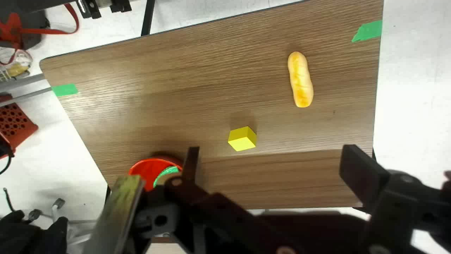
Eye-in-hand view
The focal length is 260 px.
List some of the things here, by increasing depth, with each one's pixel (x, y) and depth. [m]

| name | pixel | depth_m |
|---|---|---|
| green tape | [372, 29] | 0.391 |
| yellow cube | [244, 138] | 0.484 |
| green tape | [70, 89] | 0.540 |
| green tape | [171, 169] | 0.578 |
| red bowl | [149, 169] | 0.609 |
| red plastic basket | [15, 126] | 1.407 |

